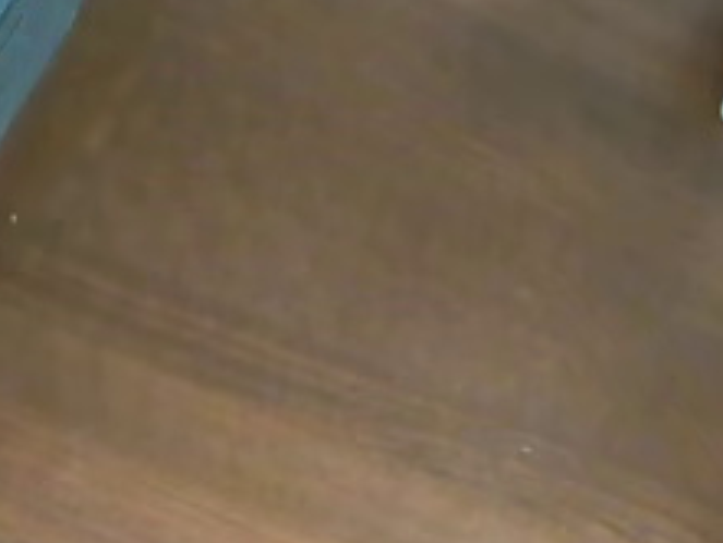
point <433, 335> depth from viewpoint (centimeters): 59.1
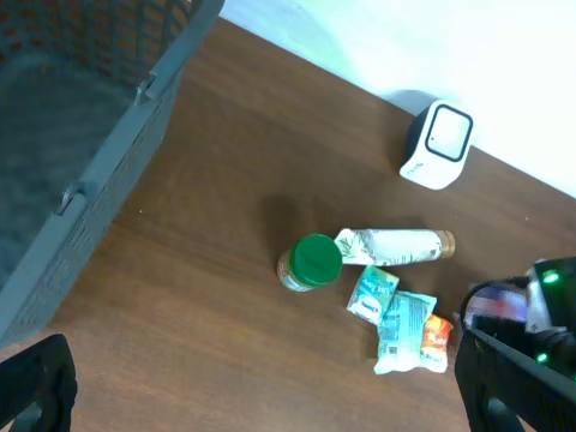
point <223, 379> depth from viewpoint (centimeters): 50.4
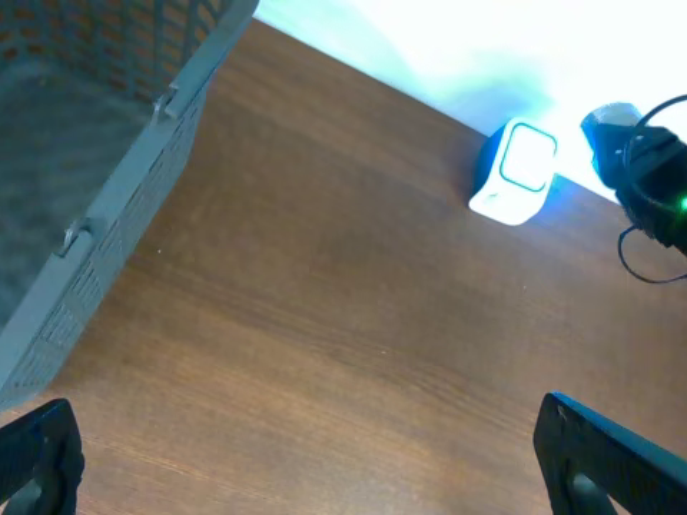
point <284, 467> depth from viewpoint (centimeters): 50.7
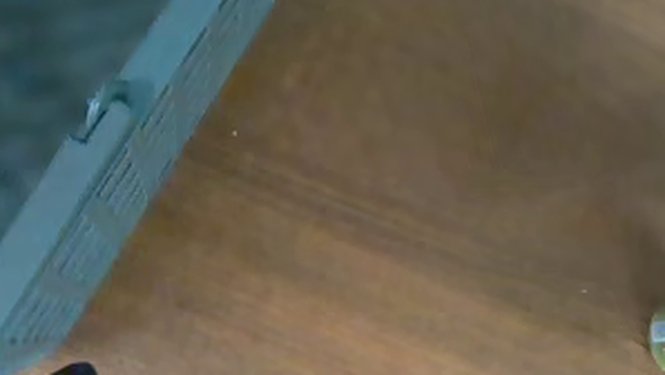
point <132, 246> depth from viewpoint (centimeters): 54.5
